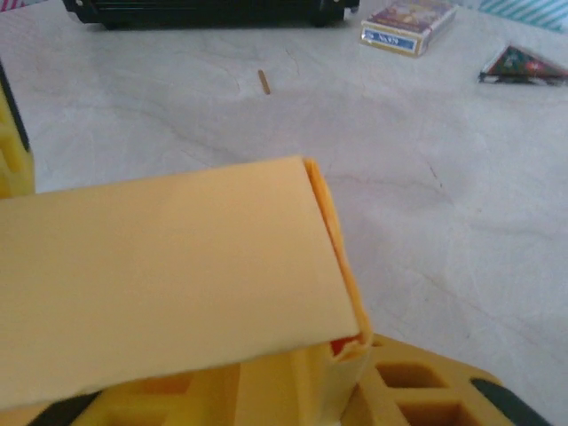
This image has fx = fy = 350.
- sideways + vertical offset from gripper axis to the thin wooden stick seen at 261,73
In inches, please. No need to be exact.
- Left by 1 in, then up by 2 in.
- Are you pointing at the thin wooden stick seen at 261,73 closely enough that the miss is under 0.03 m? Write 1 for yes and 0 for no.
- 0
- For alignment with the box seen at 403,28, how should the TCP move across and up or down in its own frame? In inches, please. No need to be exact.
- Right by 4 in, then up by 3 in.
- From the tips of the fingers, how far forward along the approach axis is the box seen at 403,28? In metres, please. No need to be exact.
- 0.28 m.
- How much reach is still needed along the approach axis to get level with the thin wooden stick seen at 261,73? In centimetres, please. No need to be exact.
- 25 cm.
